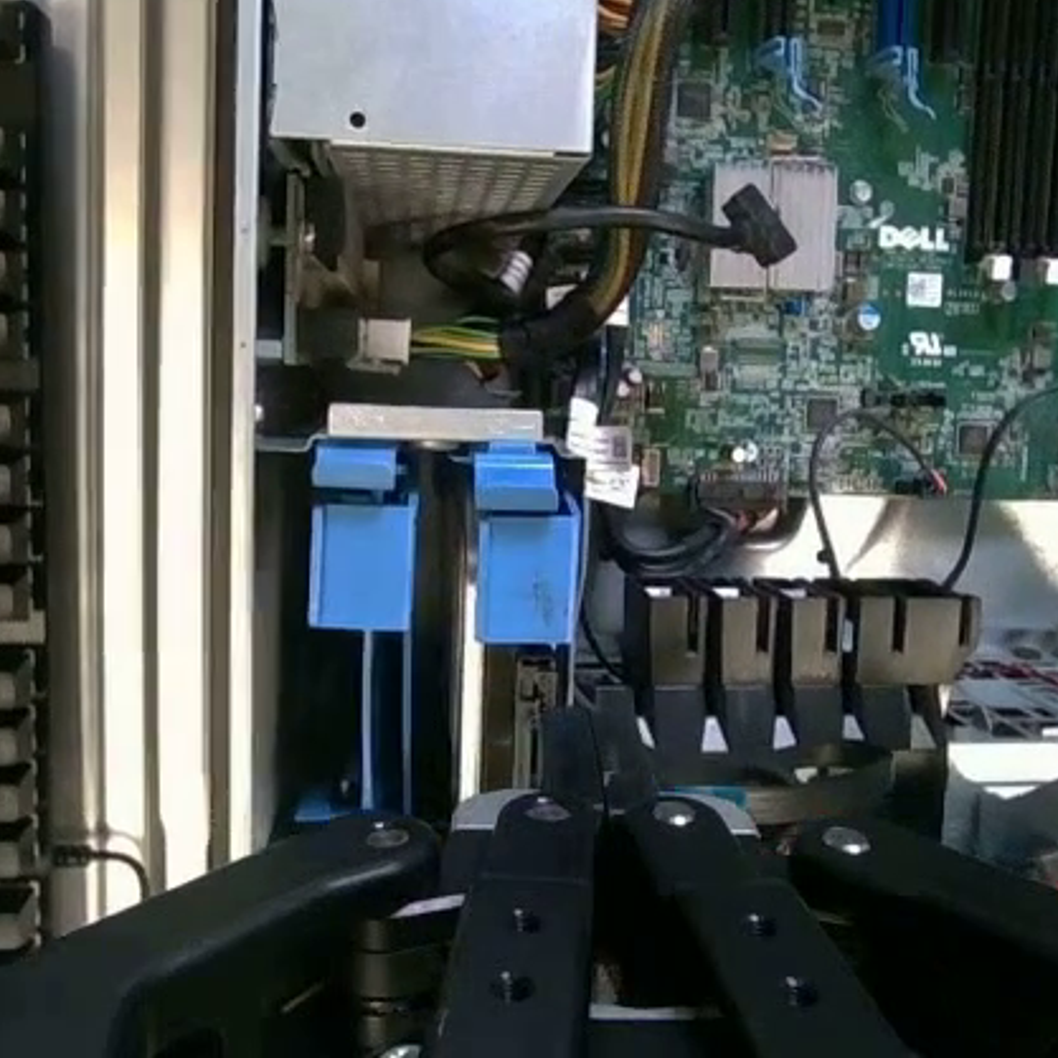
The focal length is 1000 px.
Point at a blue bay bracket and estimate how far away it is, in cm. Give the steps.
Position in the image: (526, 511)
Edges: (526, 444), (532, 642)
Size in pixels = √((532 − 526)² + (642 − 444)²) = 198 px
True size ≈ 4.2 cm
Distance = focal length × true size ÷ size in pixels = 1000 × 4.2 ÷ 198 = 21.2 cm
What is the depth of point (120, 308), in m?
0.35
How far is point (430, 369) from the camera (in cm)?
30.0
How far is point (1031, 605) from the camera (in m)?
0.39
